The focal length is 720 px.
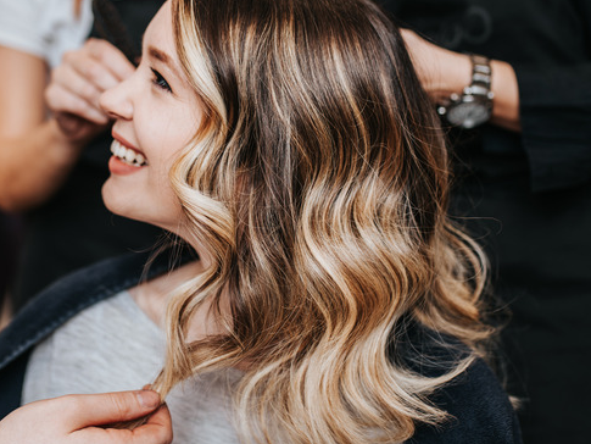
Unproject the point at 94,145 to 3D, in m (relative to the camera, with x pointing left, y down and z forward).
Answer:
(0.30, -0.11, 1.04)

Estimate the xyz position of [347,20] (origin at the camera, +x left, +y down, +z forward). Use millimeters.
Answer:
(-56, -218, 779)

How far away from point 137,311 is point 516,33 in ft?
1.99

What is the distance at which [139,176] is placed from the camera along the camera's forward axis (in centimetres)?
80

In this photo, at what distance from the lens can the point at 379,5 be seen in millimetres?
840

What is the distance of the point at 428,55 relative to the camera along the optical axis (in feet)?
2.74

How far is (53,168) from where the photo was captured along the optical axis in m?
1.01

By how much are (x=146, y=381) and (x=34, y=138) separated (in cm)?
38

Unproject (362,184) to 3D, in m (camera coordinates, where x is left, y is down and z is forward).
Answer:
(-0.07, -0.04, 0.78)

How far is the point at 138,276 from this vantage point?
3.09 feet

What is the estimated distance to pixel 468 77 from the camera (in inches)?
33.0

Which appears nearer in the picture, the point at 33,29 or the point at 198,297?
the point at 198,297

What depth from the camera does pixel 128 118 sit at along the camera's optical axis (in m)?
0.78

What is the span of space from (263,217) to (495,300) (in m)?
0.41

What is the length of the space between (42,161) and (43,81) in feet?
0.52

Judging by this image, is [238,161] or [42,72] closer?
[238,161]

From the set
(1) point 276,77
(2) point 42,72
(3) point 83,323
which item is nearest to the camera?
(1) point 276,77

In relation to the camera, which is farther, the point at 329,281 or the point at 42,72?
the point at 42,72

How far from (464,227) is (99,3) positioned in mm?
552

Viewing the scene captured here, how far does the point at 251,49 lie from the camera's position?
0.74 metres

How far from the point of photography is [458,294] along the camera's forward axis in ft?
3.01

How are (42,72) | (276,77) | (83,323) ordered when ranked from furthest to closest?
(42,72) → (83,323) → (276,77)

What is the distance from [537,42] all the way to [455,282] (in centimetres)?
33
